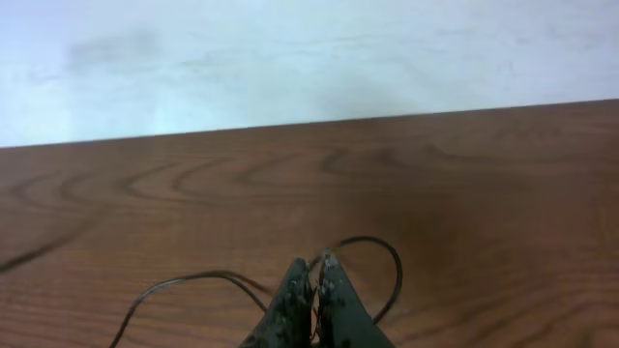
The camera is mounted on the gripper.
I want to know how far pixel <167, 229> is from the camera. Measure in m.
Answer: About 0.463 m.
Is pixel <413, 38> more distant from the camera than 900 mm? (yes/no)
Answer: No
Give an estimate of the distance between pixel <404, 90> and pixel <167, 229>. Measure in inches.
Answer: I'd say 16.4 in.
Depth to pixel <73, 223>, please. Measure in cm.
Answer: 48.4 cm from the camera.
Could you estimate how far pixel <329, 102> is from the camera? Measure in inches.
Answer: Approximately 19.9 in.
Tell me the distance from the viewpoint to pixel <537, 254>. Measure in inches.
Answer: It's roughly 15.5 in from the lens.
